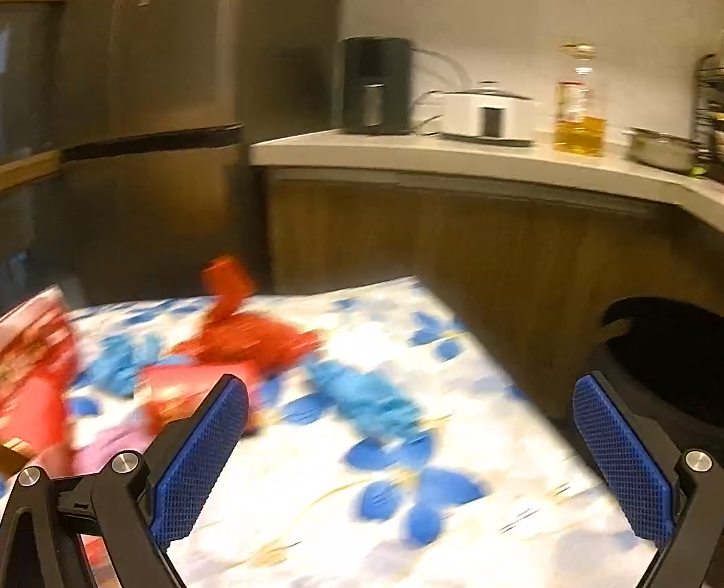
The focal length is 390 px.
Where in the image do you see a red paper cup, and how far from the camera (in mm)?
(171, 396), 238 mm

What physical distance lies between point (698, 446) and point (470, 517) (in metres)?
0.159

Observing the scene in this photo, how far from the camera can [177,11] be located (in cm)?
62.9

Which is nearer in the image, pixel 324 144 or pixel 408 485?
pixel 408 485

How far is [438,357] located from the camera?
0.408 m

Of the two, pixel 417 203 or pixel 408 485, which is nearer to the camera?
pixel 408 485

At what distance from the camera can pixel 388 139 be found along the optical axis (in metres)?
0.915

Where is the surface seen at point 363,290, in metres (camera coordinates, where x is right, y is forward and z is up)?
(0.002, 0.574, 0.006)

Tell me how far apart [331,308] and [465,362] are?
0.197 meters

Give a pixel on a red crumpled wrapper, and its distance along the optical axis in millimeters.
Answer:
[247, 330], 328 millimeters

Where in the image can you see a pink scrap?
(106,441)

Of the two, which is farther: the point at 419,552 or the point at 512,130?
the point at 512,130

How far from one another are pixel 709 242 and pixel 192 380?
0.830 metres

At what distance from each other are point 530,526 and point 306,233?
81.3cm

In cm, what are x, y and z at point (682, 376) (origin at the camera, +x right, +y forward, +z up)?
(36.0, 33.3, -10.3)

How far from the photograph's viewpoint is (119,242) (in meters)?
0.954

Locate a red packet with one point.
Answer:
(18, 369)

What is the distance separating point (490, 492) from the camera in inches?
9.28

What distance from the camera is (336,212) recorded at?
881 millimetres

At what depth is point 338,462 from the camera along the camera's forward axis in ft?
0.855

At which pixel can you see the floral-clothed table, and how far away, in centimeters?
[387, 541], 20.4 centimeters

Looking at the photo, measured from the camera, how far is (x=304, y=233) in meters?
0.927
